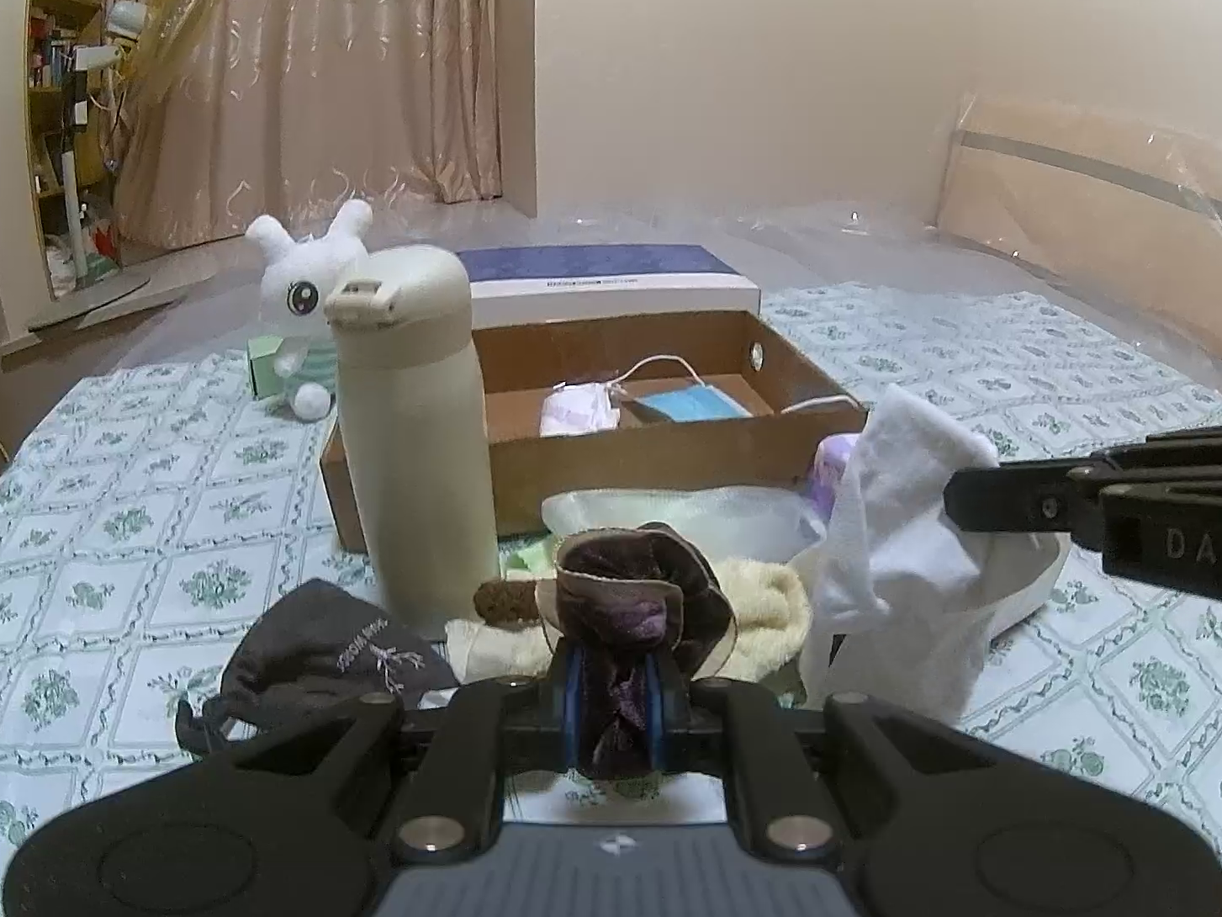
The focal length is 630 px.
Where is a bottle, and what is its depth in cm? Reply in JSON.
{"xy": [411, 384], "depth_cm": 23.5}
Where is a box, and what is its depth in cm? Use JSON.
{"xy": [738, 353], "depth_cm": 56.0}
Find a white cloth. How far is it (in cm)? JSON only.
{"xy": [916, 592], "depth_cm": 17.3}
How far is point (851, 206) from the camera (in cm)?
143.5
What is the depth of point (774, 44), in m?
1.221
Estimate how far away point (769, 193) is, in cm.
143.9
